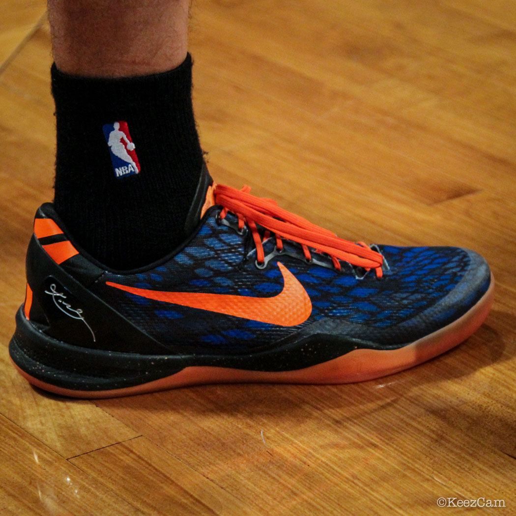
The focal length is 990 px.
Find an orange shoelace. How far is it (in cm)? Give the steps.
Position in the image: (292, 229)
Edges: (215, 197), (382, 271)
Size in the image = √((382 - 215)² + (271 - 197)²) = 183 px
Actual size ≈ 12.4 cm
Depth = focal length × actual size / size in the image = 990 × 12.4 / 183 = 67.1 cm
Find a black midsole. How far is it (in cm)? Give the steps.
Position in the image: (154, 367)
Edges: (14, 361), (375, 346)
Size in the image = √((375 - 14)² + (361 - 346)²) = 361 px
Actual size ≈ 23.7 cm
Depth = focal length × actual size / size in the image = 990 × 23.7 / 361 = 65.0 cm
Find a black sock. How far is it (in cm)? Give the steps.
Position in the image: (113, 179)
Edges: (125, 79), (127, 268)
Size in the image = √((127 - 125)² + (268 - 79)²) = 189 px
Actual size ≈ 11.7 cm
Depth = focal length × actual size / size in the image = 990 × 11.7 / 189 = 61.3 cm
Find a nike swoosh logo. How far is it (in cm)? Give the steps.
Position in the image: (243, 305)
Edges: (105, 284), (310, 305)
Size in the image = √((310 - 105)² + (305 - 284)²) = 206 px
Actual size ≈ 13.4 cm
Depth = focal length × actual size / size in the image = 990 × 13.4 / 206 = 64.4 cm
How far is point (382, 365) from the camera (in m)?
0.660
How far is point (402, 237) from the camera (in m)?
0.814
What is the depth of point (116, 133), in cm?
59.5
